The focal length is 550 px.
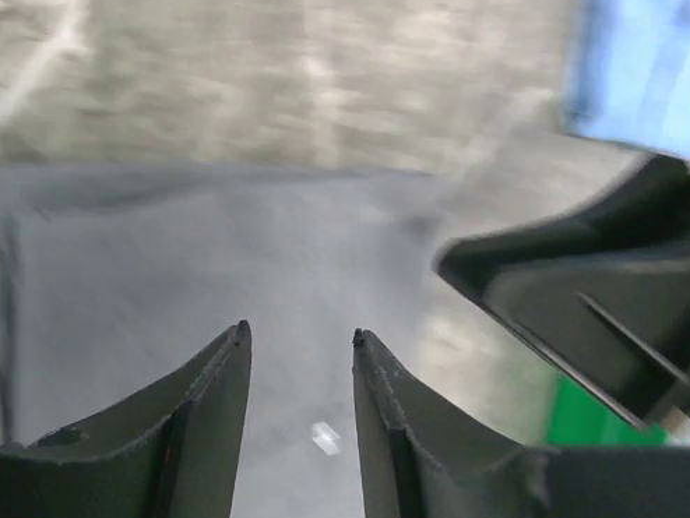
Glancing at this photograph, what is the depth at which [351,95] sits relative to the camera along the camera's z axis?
275mm

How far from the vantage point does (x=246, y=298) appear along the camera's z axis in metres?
0.25

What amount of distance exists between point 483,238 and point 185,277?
0.397 ft

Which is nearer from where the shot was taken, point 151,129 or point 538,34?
point 151,129

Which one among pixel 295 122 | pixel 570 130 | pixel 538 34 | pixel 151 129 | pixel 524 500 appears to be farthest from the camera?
pixel 570 130

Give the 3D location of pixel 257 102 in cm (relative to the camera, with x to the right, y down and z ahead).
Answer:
(-3.8, -6.8, 23.7)

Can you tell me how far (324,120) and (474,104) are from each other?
12.6cm

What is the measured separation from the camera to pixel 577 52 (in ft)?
1.40

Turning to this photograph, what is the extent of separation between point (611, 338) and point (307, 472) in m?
0.19

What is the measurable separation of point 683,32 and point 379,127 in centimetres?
35.3

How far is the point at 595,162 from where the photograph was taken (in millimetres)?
492

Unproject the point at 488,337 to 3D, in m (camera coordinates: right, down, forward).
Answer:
(0.110, 0.060, 0.423)

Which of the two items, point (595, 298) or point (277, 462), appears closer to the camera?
point (595, 298)

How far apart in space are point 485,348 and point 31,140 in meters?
0.34

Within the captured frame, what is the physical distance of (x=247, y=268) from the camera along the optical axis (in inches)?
9.90

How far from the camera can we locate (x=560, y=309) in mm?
177

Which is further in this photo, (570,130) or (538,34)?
(570,130)

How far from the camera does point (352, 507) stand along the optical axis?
345mm

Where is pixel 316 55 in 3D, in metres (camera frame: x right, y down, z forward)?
(-0.013, -0.094, 0.254)

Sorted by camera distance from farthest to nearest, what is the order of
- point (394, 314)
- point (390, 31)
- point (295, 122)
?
point (394, 314), point (390, 31), point (295, 122)

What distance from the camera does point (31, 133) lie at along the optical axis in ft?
0.58

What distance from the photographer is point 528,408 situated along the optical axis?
1.659 ft

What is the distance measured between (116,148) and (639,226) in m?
0.21
